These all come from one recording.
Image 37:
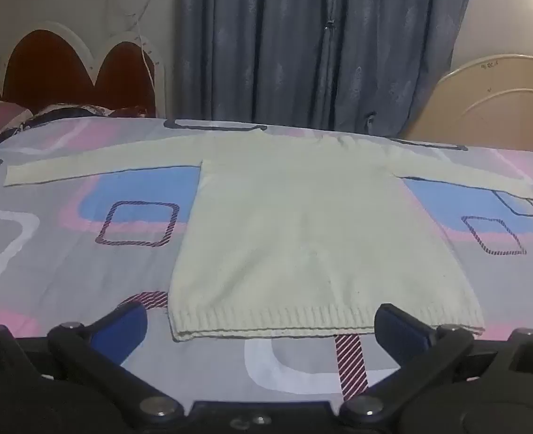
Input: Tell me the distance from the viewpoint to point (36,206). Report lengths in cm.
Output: Roughly 49.3 cm.
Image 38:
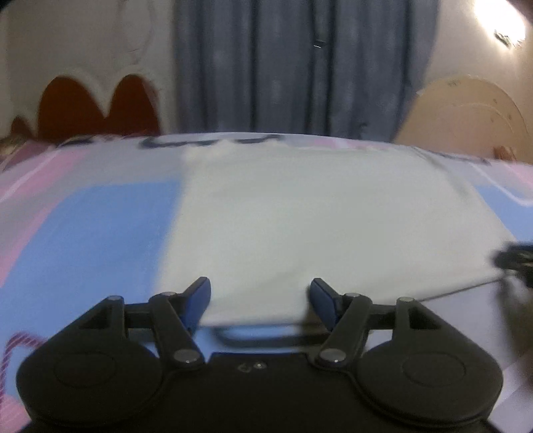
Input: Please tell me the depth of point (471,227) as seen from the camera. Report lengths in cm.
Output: Roughly 20.6 cm.
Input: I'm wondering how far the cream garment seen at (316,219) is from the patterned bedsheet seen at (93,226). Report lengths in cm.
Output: Roughly 22.0 cm.
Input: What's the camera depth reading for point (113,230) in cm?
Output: Roughly 21.0 cm.
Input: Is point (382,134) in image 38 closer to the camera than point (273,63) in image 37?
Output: Yes.
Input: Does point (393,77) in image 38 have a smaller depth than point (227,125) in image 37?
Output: No.
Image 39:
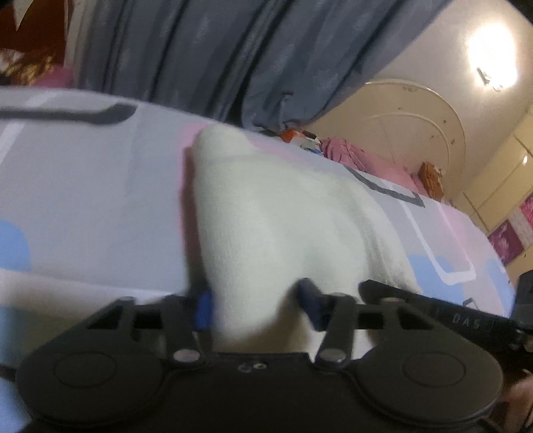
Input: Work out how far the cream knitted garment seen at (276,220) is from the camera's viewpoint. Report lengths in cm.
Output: Roughly 16.8 cm.
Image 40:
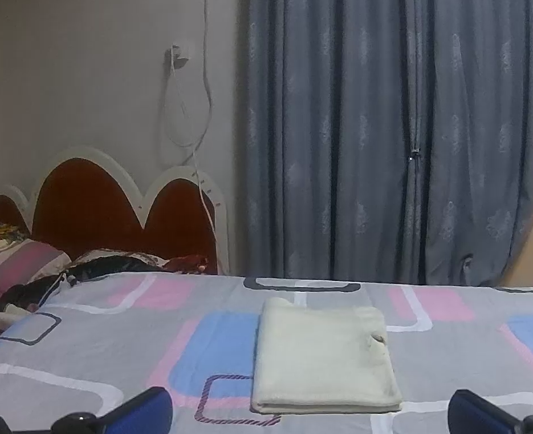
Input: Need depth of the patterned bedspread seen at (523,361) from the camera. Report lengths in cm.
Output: Roughly 54.9 cm.
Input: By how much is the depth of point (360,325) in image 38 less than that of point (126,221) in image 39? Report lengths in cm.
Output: 7.8 cm.
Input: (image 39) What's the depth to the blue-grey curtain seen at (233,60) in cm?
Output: Roughly 88.3 cm.
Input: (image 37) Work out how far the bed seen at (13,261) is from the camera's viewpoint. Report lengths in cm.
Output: Roughly 38.1 cm.
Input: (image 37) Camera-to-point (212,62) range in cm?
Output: Roughly 146.4 cm.
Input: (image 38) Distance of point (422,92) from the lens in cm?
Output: Roughly 103.0 cm.
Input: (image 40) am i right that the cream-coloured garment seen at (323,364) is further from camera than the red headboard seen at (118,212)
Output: No.
